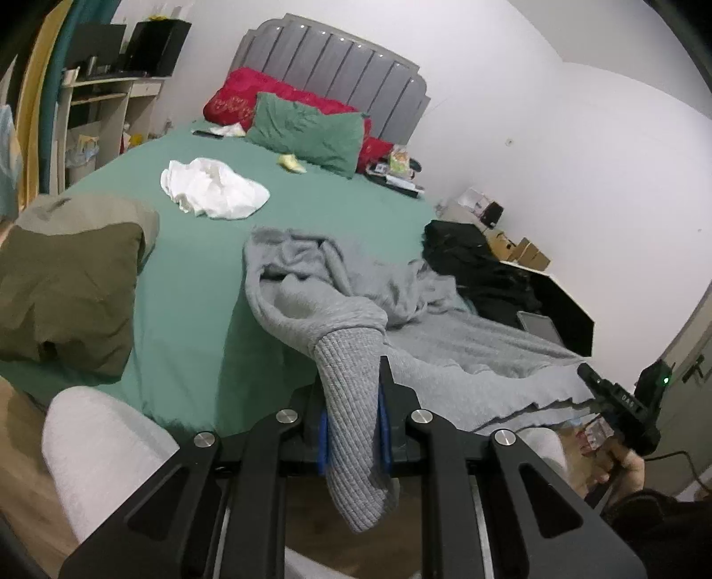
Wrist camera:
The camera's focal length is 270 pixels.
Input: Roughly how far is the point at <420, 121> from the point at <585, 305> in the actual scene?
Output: 181 cm
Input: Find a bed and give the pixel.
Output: <192, 285>
